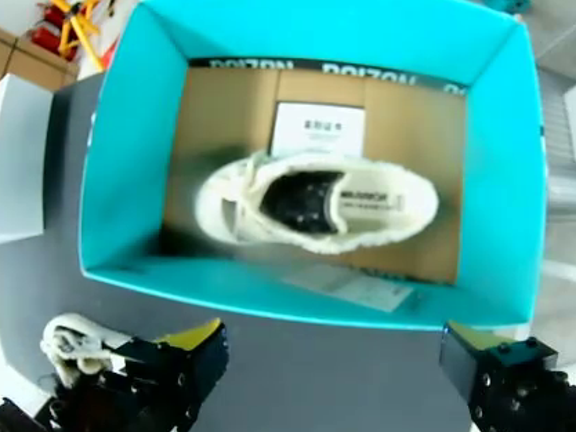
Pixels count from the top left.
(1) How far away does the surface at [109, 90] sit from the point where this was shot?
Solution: About 23.0 cm from the camera.
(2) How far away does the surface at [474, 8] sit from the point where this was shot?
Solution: About 17.3 cm from the camera.
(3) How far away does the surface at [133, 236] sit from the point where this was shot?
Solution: About 30.4 cm from the camera.
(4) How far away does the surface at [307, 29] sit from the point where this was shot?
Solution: About 26.7 cm from the camera.
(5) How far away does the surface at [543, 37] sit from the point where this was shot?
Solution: About 92.2 cm from the camera.
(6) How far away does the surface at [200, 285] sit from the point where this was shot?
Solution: About 24.2 cm from the camera.
